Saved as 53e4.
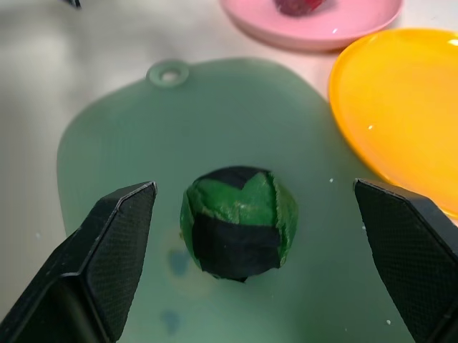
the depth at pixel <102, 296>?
6.1 centimetres

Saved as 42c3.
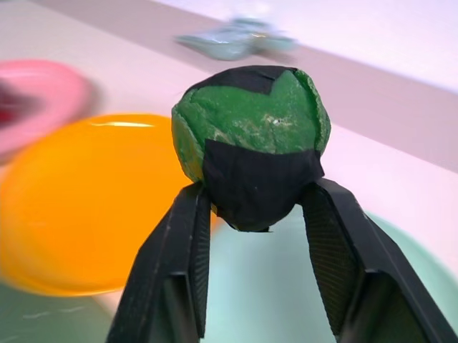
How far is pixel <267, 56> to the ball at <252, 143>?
43.9 centimetres

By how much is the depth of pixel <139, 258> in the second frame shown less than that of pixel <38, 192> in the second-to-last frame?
13.0 centimetres

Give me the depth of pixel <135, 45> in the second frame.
48.2 centimetres

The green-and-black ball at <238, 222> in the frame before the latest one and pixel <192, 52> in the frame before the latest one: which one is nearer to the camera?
the green-and-black ball at <238, 222> in the frame before the latest one

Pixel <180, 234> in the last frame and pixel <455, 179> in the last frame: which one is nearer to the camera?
pixel <180, 234> in the last frame

